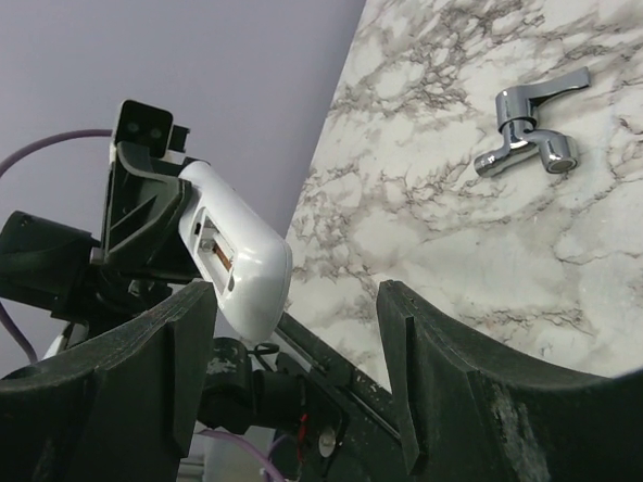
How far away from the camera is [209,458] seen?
738mm

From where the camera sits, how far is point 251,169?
74.9 centimetres

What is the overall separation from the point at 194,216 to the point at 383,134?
38.4 cm

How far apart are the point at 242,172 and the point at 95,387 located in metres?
0.70

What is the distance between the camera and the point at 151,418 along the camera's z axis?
0.09 meters

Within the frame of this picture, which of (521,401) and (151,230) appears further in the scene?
(151,230)

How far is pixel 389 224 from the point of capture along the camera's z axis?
0.47m

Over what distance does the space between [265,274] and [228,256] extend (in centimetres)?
2.9

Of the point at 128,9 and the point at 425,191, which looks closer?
the point at 425,191

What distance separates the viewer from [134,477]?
8.0 cm

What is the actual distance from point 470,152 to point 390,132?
0.16 meters

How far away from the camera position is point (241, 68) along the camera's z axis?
724mm

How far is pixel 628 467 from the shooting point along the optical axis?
0.04m

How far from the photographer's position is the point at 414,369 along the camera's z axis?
3.90 inches

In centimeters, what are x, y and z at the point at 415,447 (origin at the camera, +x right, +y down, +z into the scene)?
(2.2, 4.8, 9.9)

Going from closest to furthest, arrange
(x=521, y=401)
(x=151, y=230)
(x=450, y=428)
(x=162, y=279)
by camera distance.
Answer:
(x=521, y=401), (x=450, y=428), (x=151, y=230), (x=162, y=279)

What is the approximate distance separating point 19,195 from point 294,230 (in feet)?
1.36

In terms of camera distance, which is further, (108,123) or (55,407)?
(108,123)

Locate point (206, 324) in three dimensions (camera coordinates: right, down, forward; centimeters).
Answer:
(-3.6, 2.6, 13.4)

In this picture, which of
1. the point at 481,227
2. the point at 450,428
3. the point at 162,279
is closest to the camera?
the point at 450,428

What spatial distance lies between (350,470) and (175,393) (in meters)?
0.35

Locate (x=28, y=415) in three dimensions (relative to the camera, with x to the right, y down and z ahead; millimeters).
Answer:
(-36, 21, 51)

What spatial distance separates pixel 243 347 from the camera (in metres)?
0.48
